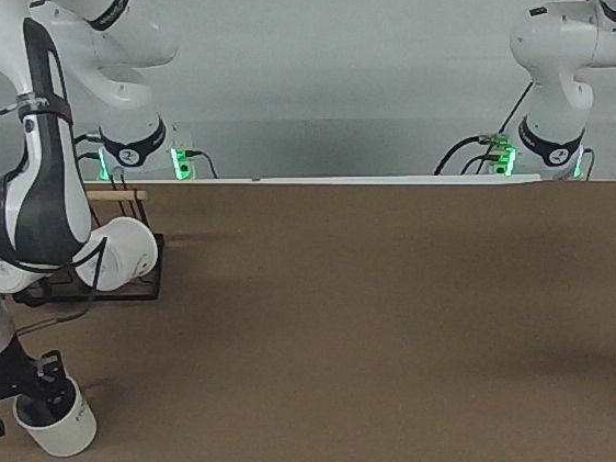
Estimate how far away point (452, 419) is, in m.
0.967
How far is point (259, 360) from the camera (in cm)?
102.0
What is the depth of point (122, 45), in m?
1.086
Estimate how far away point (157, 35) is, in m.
1.091
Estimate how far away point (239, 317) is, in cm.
106.7
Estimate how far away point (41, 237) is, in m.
0.685
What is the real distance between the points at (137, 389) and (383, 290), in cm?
41.2
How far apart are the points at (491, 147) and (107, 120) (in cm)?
77.8
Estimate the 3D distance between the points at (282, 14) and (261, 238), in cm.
75.3
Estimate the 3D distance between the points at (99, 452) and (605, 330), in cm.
77.5
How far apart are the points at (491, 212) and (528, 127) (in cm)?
23.4
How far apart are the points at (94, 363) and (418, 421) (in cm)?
49.1
